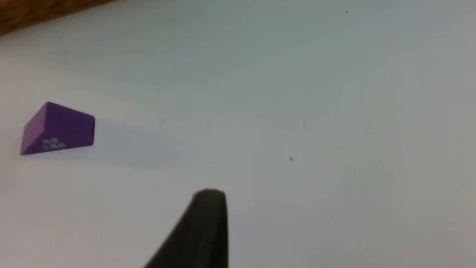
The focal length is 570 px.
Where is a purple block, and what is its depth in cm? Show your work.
Position in the image: (57, 128)
Endpoints: (24, 130), (94, 120)
Apparent size = sqrt((94 - 24)^2 + (130 - 120)^2) = 71 px
True size: about 5.4 cm
Depth = focal length * true size / apparent size = 570 * 5.4 / 71 = 43.4 cm
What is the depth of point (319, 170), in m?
0.42
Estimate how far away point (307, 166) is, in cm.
42.7
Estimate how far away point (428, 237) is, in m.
0.39
